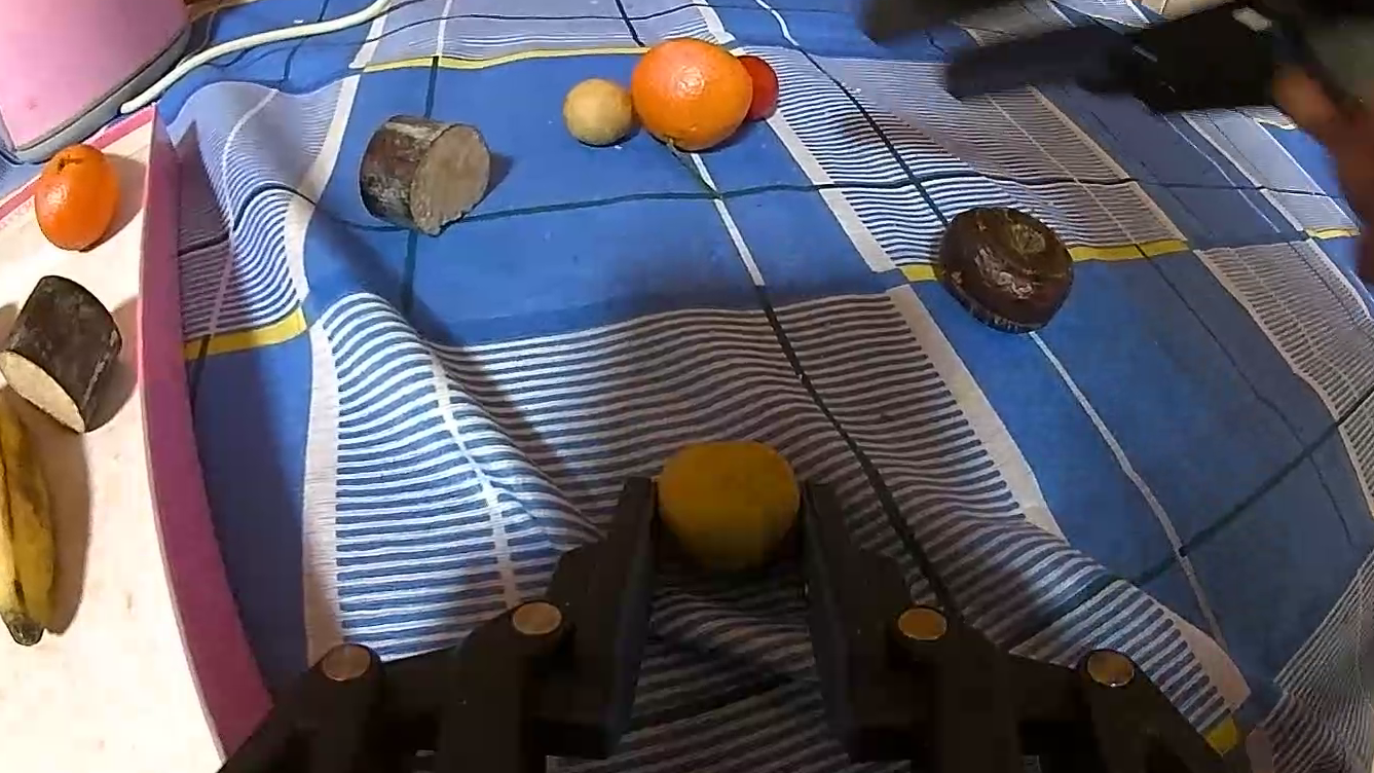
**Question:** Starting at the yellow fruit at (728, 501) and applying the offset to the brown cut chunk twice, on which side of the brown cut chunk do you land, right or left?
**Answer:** Left

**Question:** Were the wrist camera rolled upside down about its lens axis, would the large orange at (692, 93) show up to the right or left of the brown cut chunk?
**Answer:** Left

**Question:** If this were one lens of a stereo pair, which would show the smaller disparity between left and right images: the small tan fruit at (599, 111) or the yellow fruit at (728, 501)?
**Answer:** The small tan fruit

